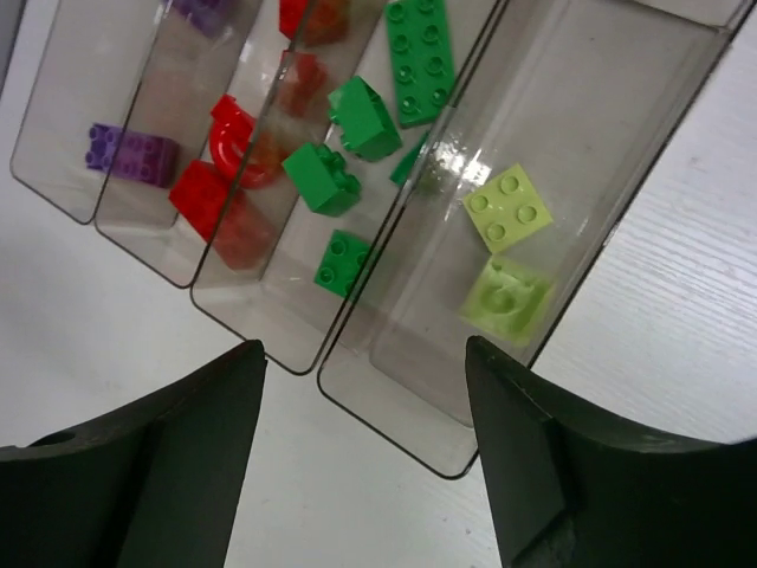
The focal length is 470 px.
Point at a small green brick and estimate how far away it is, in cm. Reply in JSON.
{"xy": [505, 210], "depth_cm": 21.8}
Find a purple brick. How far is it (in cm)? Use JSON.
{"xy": [146, 159], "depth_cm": 26.8}
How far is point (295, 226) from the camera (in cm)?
28.0
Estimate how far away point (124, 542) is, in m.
0.07
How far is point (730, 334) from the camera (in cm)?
20.7
